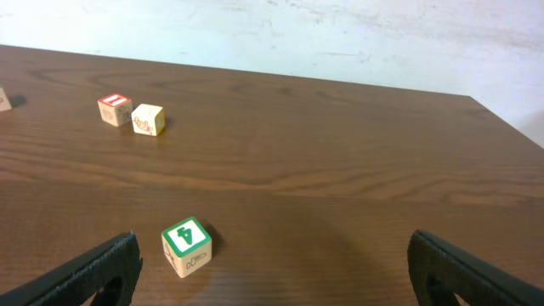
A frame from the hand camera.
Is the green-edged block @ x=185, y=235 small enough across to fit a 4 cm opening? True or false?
true
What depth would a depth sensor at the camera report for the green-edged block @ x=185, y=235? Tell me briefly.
About 22.0 cm.
